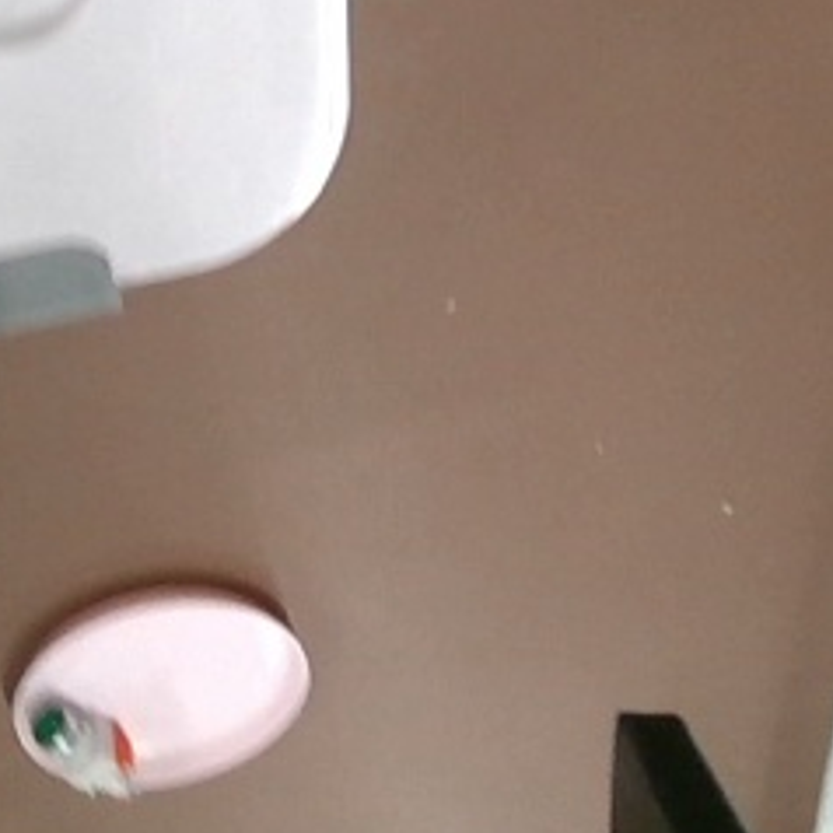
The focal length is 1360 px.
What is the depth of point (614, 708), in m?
0.997
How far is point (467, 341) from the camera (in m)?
0.733
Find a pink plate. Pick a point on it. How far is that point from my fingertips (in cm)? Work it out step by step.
Where the fingertips would meet: at (213, 787), depth ≈ 16.4 cm
Pink plate: at (166, 687), depth ≈ 83.3 cm
Forward = object depth - fingertip depth = 83.3 - 16.4 = 66.9 cm
Right of the fingertips ≈ -7.1 cm
Down from the fingertips ≈ 19.2 cm
Distance = √(forward² + right² + down²) = √(66.9² + (-7.1)² + 19.2²) = 70.0 cm
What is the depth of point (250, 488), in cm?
76.5
